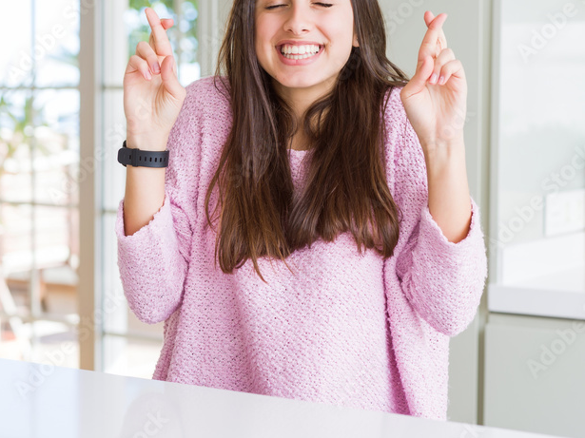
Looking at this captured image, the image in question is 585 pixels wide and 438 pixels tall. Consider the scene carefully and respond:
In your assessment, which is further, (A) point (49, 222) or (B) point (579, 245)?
(A) point (49, 222)

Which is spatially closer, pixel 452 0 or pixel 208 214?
pixel 208 214

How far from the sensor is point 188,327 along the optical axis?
1173 mm

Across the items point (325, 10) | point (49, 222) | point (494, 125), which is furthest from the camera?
point (49, 222)

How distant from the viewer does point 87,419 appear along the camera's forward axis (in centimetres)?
68

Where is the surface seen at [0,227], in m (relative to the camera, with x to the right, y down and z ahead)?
(-1.04, 0.03, 2.87)

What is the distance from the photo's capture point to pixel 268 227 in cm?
111

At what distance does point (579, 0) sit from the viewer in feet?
6.33

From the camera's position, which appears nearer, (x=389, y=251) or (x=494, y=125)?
(x=389, y=251)

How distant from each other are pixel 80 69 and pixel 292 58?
1615 mm

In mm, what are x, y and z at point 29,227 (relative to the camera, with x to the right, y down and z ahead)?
(-926, 29, 2831)

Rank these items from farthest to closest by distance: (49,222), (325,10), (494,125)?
(49,222), (494,125), (325,10)

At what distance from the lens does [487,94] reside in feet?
5.42

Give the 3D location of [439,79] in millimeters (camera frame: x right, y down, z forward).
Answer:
(182, -172, 973)

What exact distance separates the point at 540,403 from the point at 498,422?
0.10 m

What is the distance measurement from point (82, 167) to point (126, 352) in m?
0.61

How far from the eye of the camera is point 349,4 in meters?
1.13

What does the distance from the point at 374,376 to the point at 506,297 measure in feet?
2.10

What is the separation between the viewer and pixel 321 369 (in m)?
1.08

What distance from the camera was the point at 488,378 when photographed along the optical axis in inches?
66.3

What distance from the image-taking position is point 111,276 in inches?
101

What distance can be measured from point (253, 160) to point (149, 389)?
1.55 feet

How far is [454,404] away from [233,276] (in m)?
0.79
